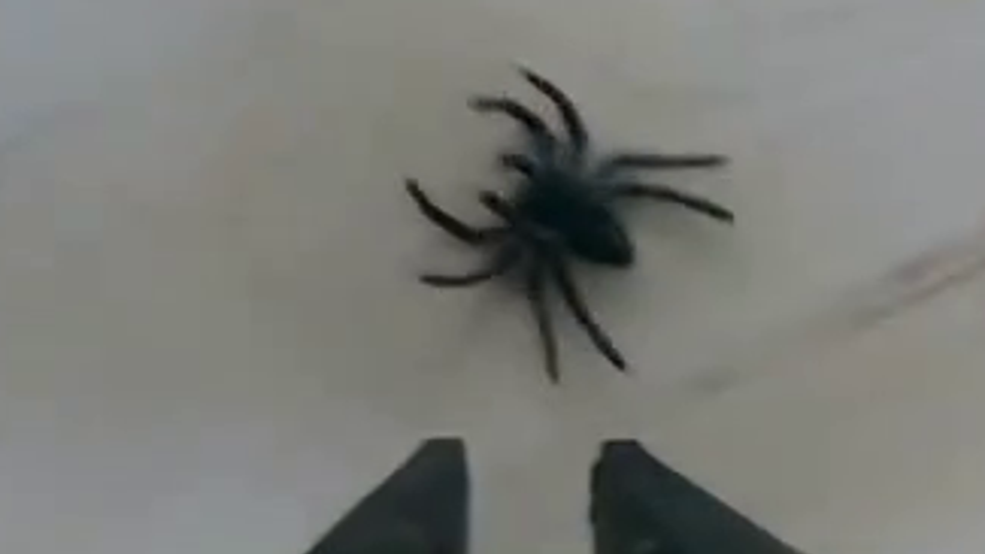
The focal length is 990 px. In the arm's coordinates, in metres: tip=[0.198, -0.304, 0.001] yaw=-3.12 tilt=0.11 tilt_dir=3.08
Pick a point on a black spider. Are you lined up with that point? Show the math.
Black spider: at (559, 225)
Where the gripper would land: (517, 433)
Gap right in the image ≈ 0.005 m
Gap up in the image ≈ 0.027 m
Image right, in the arm's axes = (cos(yaw), sin(yaw)) = (cos(-3.12), sin(-3.12)) = (-1.000, -0.022)
Image up, in the arm's axes = (-sin(yaw), cos(yaw)) = (0.022, -1.000)
Move = gap right · image right + gap up · image up = 0.005 · (-1.000, -0.022) + 0.027 · (0.022, -1.000) = (-0.004, -0.027) m
New position = tip + move = (0.198, -0.304) + (-0.004, -0.027) = (0.194, -0.331) m
Distance to move = √((-0.004)² + (-0.027)²) = 0.027 m
Lined up (within 0.02 m)? 0.027 ≥ 0.02, so no
